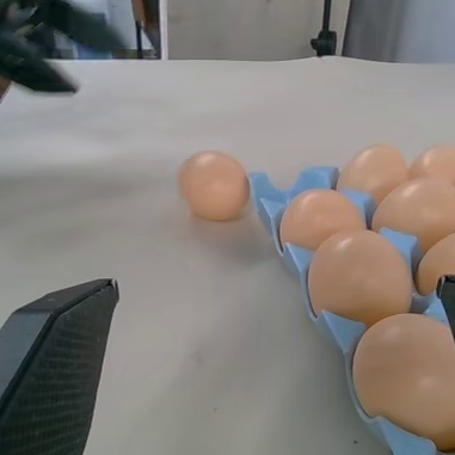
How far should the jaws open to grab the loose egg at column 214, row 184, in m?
0.043 m.
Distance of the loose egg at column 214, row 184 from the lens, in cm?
28.3 cm.
